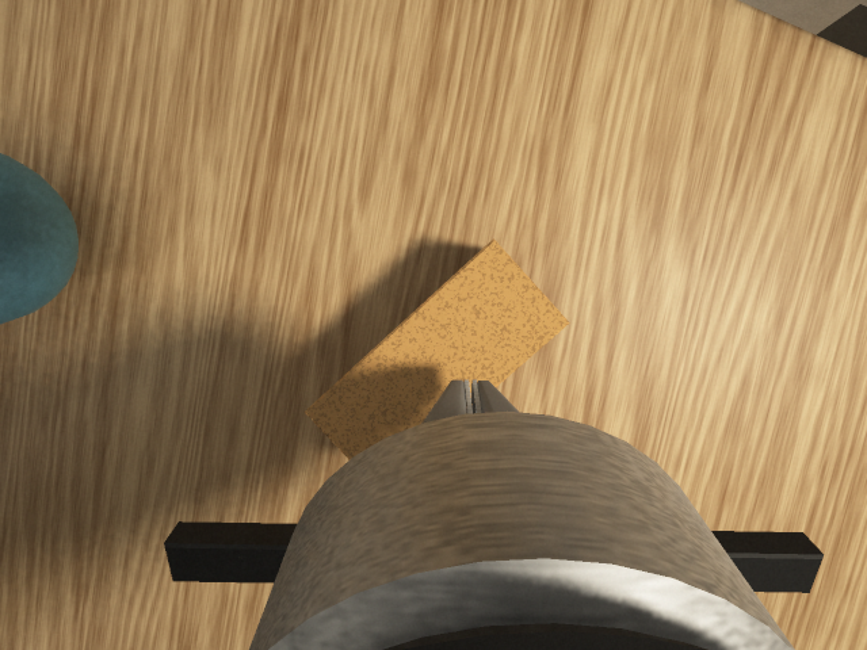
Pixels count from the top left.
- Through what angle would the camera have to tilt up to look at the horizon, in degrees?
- Around 84 deg
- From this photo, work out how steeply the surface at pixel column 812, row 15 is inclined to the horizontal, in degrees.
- Around 90 deg
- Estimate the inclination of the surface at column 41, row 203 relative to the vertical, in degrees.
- Around 1 deg
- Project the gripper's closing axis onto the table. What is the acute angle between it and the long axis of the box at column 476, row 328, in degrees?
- Around 43 deg
